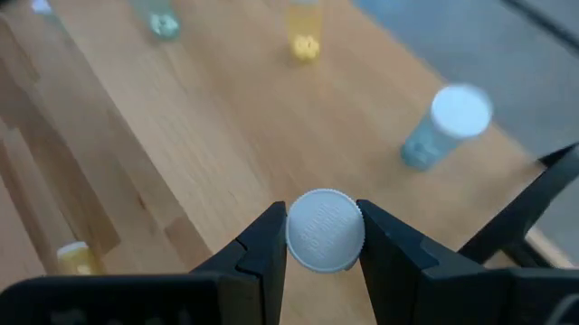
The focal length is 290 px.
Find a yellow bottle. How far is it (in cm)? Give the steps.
Position in the image: (306, 27)
Edge pixels: (288, 30), (320, 30)
Size in the image = 320 - 288 = 32 px
Actual size ≈ 2.2 cm
Depth = focal length * actual size / size in the image = 290 * 2.2 / 32 = 19.9 cm
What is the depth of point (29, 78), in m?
0.416
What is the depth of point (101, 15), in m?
0.248
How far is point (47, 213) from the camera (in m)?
0.353
